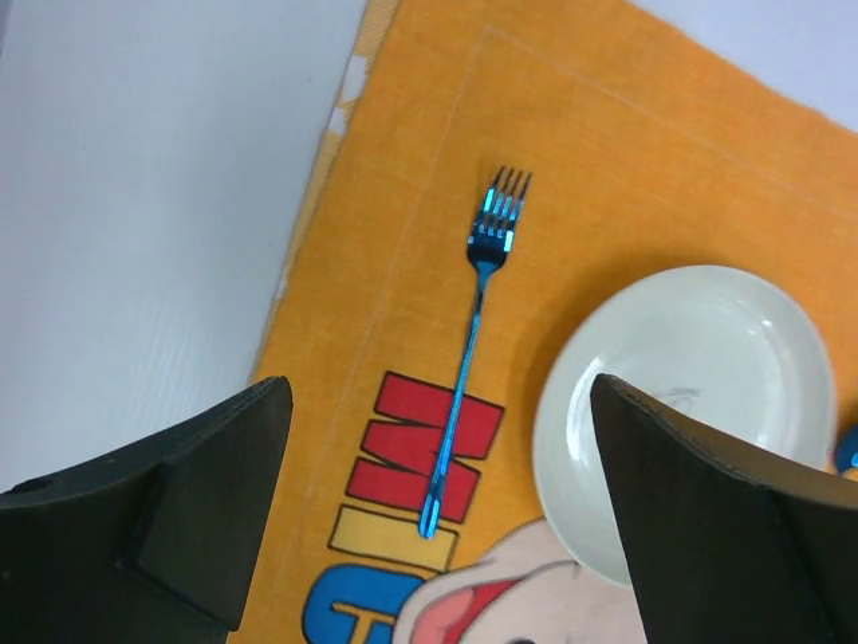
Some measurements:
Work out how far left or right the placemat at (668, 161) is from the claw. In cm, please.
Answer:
right: 13.5
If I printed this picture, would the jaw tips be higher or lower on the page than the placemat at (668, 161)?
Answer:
Lower
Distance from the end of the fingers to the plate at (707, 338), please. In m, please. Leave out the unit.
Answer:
0.238
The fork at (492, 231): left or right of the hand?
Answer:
right
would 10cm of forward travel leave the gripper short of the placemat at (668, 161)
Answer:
Yes
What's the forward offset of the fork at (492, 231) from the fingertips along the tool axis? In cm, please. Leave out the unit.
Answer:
14.4
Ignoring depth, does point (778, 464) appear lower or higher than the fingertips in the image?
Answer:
Lower
